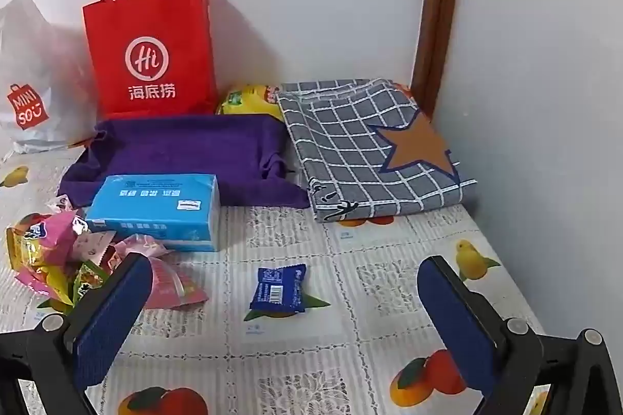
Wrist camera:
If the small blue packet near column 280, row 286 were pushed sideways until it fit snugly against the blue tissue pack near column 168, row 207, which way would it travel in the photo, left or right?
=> left
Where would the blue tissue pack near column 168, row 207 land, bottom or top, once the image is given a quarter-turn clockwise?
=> top
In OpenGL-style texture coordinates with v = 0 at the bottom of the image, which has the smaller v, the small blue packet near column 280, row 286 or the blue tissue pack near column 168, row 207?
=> the small blue packet
